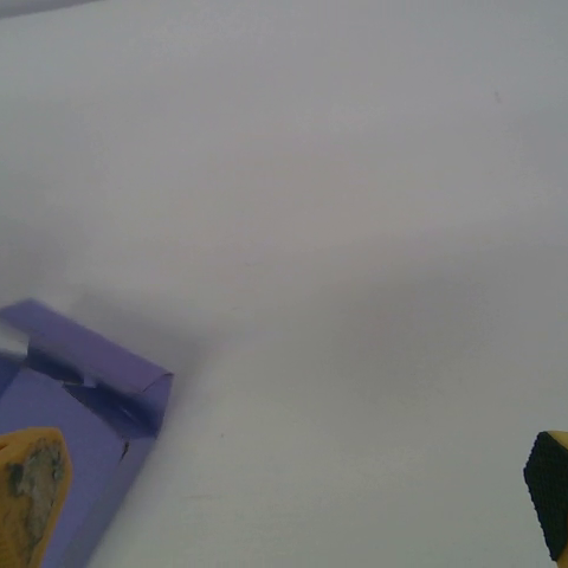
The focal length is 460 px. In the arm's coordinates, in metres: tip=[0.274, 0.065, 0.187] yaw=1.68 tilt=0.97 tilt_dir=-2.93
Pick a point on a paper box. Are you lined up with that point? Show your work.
Paper box: at (103, 361)
Going straight down, the gripper lands at: (348, 506)
Error right in the image ≈ -0.135 m
Error up in the image ≈ 0.076 m
Image right, in the arm's axes = (cos(yaw), sin(yaw)) = (cos(1.68), sin(1.68)) = (-0.109, 0.994)
Image up, in the arm's axes = (-sin(yaw), cos(yaw)) = (-0.994, -0.109)
Move = error right × image right + error up × image up = -0.135 × (-0.109, 0.994) + 0.076 × (-0.994, -0.109) = (-0.061, -0.142) m
New position = tip + move = (0.274, 0.065) + (-0.061, -0.142) = (0.213, -0.077) m
Length of the move = √((-0.061)² + (-0.142)²) = 0.155 m
Lined up (within 0.02 m)? 0.155 ≥ 0.02, so no
